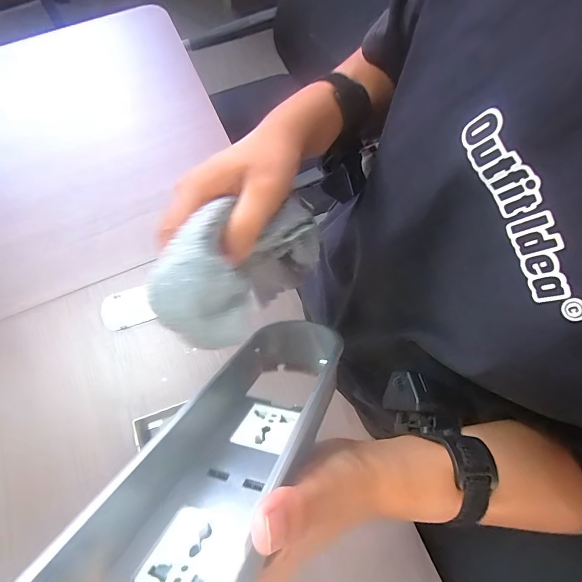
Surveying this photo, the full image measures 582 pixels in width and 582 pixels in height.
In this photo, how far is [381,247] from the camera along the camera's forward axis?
29.1 cm

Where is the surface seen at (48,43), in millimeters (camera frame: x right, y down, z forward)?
(-579, -592, 889)

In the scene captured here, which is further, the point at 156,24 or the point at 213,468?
the point at 156,24

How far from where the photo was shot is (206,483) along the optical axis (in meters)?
0.201

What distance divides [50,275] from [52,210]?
12.5cm

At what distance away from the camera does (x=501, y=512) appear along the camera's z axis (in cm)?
25.2

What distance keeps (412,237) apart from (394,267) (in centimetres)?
3.3

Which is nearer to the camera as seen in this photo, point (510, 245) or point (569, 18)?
point (569, 18)

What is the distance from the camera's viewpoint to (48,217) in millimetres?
684

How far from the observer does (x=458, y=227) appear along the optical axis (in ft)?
0.752

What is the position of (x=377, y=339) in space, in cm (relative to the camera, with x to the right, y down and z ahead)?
(7.8, 4.4, 33.2)

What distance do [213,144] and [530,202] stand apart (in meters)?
0.678

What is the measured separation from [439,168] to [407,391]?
0.158 metres

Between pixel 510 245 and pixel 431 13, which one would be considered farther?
pixel 431 13

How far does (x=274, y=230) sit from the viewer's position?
0.801 ft

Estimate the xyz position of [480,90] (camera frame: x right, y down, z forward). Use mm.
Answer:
(101, -107, 198)

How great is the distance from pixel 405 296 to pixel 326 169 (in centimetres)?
14.1

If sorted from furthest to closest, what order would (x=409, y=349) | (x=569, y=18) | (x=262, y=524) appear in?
(x=409, y=349), (x=569, y=18), (x=262, y=524)

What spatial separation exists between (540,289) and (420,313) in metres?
0.089

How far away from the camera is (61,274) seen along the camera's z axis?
2.154ft

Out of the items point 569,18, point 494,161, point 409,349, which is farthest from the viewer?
point 409,349

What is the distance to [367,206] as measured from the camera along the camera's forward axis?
30.9cm

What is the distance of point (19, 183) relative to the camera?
2.275 ft
